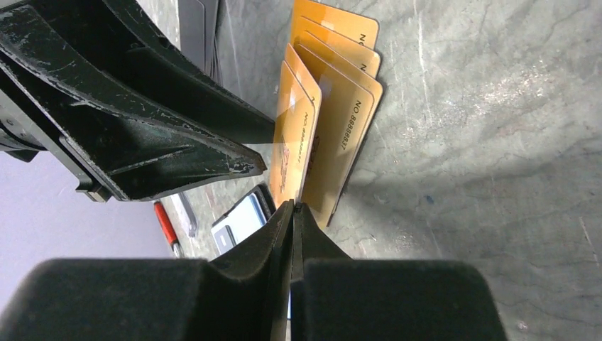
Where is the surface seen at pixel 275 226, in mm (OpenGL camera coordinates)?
(-11, -20, -106)

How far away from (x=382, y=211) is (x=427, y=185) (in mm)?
28

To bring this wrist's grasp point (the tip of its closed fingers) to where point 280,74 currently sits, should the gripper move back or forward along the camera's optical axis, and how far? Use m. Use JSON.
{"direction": "forward", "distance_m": 0.022}

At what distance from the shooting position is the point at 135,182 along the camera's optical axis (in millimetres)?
175

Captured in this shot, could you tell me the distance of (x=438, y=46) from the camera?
9.7cm

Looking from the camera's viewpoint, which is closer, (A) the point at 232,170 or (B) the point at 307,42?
(B) the point at 307,42

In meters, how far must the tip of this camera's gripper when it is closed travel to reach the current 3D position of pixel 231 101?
0.071

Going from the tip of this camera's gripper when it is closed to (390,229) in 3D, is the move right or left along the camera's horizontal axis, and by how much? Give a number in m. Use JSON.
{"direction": "right", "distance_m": 0.042}

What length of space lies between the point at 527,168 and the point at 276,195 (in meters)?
0.131

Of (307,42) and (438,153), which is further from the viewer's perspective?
(307,42)

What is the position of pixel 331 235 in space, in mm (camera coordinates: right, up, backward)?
(14, -37, -173)

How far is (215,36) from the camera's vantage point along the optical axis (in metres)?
0.224

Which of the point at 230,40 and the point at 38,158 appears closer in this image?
the point at 230,40

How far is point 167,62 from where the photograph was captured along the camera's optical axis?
165 mm

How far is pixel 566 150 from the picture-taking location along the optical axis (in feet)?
0.255

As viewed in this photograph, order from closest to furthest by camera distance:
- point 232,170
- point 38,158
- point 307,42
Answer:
point 307,42 < point 232,170 < point 38,158

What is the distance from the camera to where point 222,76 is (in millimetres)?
234

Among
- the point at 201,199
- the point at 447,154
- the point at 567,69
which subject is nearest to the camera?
the point at 567,69

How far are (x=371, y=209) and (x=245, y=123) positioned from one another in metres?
0.089

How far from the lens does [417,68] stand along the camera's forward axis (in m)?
0.104

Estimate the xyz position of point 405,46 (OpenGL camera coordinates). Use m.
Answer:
(0.034, 0.042, -0.106)

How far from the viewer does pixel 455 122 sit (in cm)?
9.9

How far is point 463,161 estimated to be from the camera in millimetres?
100

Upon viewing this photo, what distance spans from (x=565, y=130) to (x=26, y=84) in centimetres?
19.2

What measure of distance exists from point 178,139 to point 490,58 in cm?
13.9

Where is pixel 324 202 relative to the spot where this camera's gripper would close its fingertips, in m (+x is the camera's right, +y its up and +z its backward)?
(0.015, 0.001, -0.015)

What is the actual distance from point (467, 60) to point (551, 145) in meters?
0.033
